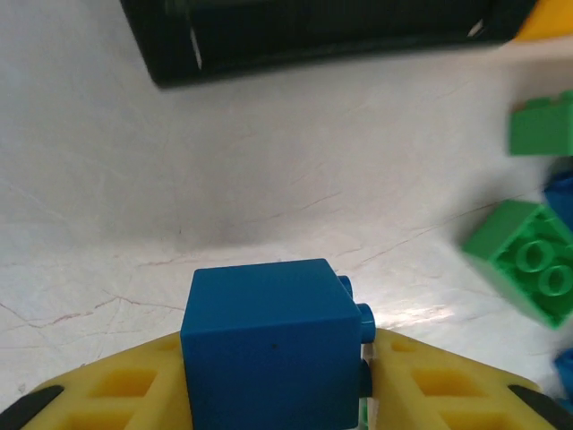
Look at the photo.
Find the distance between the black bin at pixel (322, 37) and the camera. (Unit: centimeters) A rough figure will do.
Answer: 11 centimeters.
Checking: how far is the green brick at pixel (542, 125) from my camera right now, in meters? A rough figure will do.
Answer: 0.14 meters.
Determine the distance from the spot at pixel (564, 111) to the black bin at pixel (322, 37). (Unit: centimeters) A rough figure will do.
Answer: 10 centimeters.
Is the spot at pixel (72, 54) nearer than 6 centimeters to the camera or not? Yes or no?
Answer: No.
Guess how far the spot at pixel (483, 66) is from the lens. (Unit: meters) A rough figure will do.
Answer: 0.15 meters.
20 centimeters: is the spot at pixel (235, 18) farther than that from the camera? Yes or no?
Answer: No.
